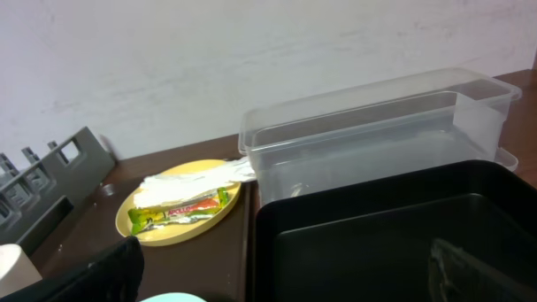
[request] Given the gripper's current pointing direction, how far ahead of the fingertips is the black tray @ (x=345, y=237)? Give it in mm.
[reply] Roughly 177mm ahead of the tips.
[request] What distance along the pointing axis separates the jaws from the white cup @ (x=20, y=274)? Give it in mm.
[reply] Approx. 122mm.
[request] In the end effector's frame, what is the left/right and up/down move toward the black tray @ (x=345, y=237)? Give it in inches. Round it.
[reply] It's 3in right and 5in down in the gripper's frame.
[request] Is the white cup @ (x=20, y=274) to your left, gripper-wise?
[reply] yes
